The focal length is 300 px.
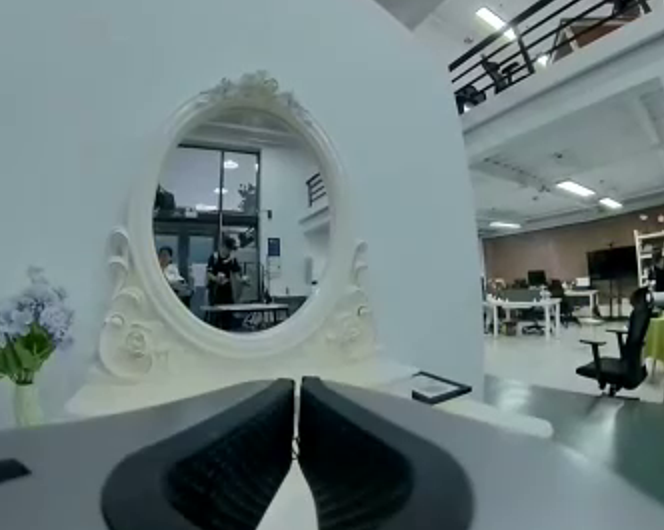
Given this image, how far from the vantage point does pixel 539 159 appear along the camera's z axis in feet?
10.892

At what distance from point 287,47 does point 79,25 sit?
24.13 inches

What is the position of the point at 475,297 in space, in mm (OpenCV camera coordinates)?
(544, 127, 1111)

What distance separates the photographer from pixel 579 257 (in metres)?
4.548

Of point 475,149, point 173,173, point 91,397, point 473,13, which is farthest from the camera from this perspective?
point 473,13

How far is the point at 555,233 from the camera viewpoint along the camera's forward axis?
4867mm

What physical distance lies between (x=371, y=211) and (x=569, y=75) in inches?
100.27

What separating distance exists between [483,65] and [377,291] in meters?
3.713

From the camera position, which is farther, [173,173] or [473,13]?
[473,13]

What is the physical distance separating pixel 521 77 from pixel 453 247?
9.786ft

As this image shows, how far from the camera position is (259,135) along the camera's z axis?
2.442 feet

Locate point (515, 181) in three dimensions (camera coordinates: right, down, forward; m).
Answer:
(2.512, -1.095, 3.724)

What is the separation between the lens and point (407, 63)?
1.071 m

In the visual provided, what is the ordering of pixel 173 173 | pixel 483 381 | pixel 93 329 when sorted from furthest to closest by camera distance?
pixel 483 381, pixel 173 173, pixel 93 329

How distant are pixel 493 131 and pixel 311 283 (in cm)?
294.3

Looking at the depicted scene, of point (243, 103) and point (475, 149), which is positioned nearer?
point (243, 103)

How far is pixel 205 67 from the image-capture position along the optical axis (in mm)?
669

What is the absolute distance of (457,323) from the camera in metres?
1.033

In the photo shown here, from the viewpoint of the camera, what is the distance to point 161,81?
611 mm

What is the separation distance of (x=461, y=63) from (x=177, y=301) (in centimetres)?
406.8

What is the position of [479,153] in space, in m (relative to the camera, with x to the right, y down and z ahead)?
(1.606, -1.179, 2.986)

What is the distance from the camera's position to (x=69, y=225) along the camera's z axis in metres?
0.506

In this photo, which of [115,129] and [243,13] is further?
[243,13]
